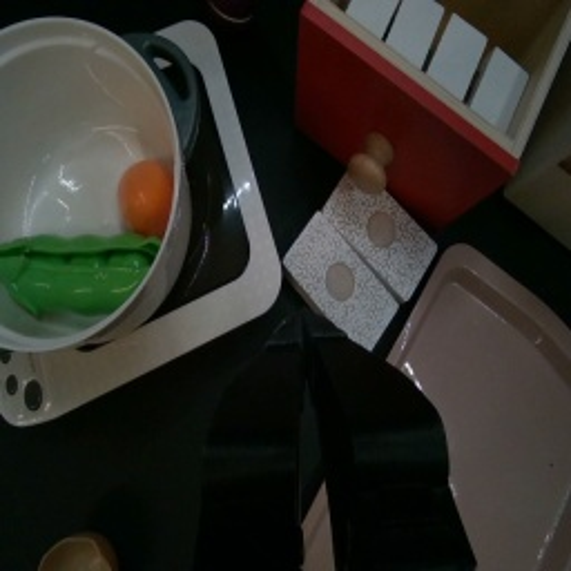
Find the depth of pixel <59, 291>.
about 19.6 cm

